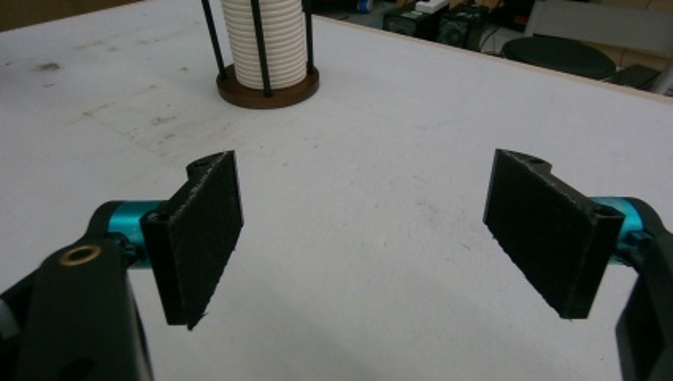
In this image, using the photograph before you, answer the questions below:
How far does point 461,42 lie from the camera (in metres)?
1.632

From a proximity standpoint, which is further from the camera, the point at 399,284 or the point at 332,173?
the point at 332,173

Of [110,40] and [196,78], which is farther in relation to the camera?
[110,40]

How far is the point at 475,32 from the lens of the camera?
167.3cm

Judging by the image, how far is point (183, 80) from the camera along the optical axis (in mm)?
377

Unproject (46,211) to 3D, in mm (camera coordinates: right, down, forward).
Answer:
(-191, 15, 226)

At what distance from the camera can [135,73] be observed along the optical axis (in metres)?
0.388

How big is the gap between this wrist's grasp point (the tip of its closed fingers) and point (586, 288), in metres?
0.061

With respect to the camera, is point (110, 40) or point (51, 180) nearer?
point (51, 180)

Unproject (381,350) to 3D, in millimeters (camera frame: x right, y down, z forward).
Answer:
(22, 76, 163)

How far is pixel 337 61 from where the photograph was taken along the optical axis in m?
0.419

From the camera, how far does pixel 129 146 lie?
0.282 metres

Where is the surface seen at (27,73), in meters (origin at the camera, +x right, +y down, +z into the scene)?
(-0.346, -0.131, 0.385)

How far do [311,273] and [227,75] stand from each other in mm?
254

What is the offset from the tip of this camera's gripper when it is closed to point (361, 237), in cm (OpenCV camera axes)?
(0.7, 2.3, 10.1)

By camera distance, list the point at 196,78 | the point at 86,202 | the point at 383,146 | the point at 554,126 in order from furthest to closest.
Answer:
the point at 196,78
the point at 554,126
the point at 383,146
the point at 86,202

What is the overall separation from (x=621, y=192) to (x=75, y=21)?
2.353 feet

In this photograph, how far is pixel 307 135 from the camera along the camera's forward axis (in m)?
0.296

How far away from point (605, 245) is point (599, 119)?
322 mm

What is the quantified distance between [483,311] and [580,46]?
121.5cm

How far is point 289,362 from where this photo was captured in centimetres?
15.8

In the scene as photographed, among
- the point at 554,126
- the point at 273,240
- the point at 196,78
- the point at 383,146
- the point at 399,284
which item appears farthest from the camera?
the point at 196,78

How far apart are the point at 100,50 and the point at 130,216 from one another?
48.1 centimetres

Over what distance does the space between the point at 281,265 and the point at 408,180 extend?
114mm

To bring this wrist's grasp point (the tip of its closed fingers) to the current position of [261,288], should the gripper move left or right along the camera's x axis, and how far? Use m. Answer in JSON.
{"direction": "left", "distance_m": 0.049}

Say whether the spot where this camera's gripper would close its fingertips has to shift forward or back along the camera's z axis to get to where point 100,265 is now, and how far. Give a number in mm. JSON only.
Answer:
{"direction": "back", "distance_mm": 50}

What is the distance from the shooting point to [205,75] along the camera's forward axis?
38.7 cm
